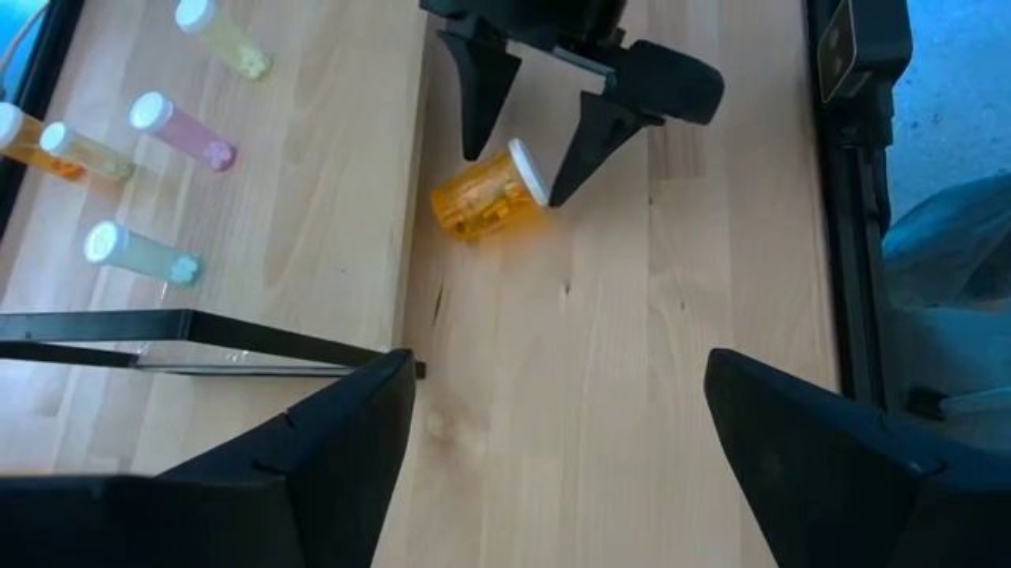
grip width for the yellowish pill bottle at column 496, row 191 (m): 0.041
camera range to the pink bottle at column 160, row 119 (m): 0.323
